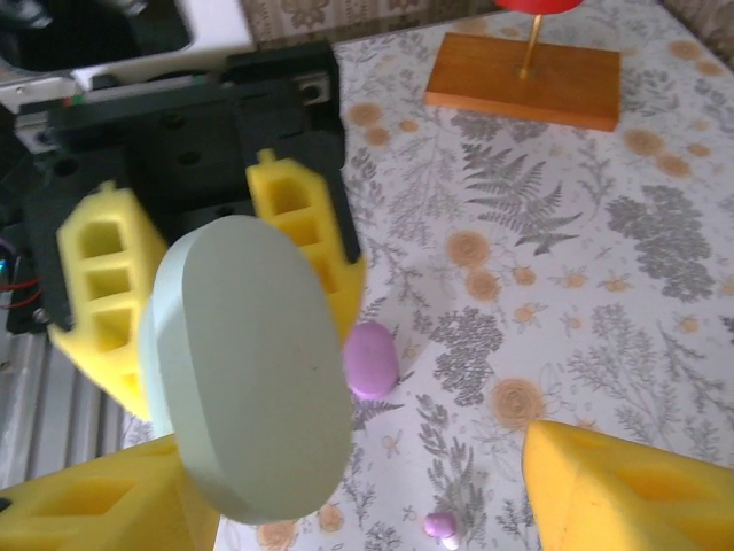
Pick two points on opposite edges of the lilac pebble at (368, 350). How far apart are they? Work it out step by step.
Real span: about 6.1 cm
Opposite edges: (364, 321), (377, 400)
Span in pixels = sqrt((377 - 364)^2 + (400 - 321)^2) = 80 px
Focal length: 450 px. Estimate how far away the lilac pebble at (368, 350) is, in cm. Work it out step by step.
Distance = focal length * real span / span in pixels = 450 * 6.1 / 80 = 34.3 cm
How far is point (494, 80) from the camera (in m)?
0.514
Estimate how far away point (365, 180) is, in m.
0.473
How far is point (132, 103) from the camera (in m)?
0.123
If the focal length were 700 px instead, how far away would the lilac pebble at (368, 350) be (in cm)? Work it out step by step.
Distance = focal length * real span / span in pixels = 700 * 6.1 / 80 = 53.4 cm
